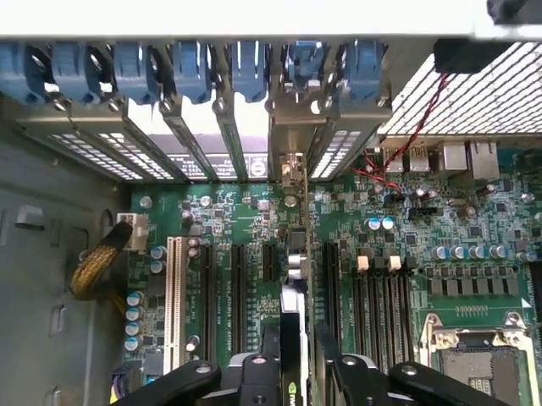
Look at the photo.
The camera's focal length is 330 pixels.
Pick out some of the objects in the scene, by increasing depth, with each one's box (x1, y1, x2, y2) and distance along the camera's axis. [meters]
blue plastic clip: [345, 40, 383, 102]; 0.112 m
blue plastic clip: [232, 41, 267, 103]; 0.112 m
blue plastic clip: [0, 42, 46, 105]; 0.112 m
blue plastic clip: [113, 42, 160, 105]; 0.113 m
blue plastic clip: [52, 42, 101, 105]; 0.113 m
blue plastic clip: [173, 41, 212, 104]; 0.113 m
blue plastic clip: [288, 41, 324, 89]; 0.117 m
white PCI slot: [163, 237, 188, 375]; 0.216 m
black RAM slot: [383, 276, 402, 367]; 0.217 m
black PCIe slot: [368, 275, 385, 370]; 0.217 m
black RAM slot: [398, 274, 414, 362]; 0.219 m
black RAM slot: [323, 243, 341, 348]; 0.221 m
black PCIe slot: [200, 245, 218, 363]; 0.222 m
black RAM slot: [353, 275, 367, 354]; 0.223 m
black PCIe slot: [231, 244, 247, 354]; 0.224 m
black RAM slot: [263, 243, 279, 282]; 0.224 m
green motherboard: [125, 151, 542, 405]; 0.226 m
black RAM slot: [529, 261, 542, 337]; 0.226 m

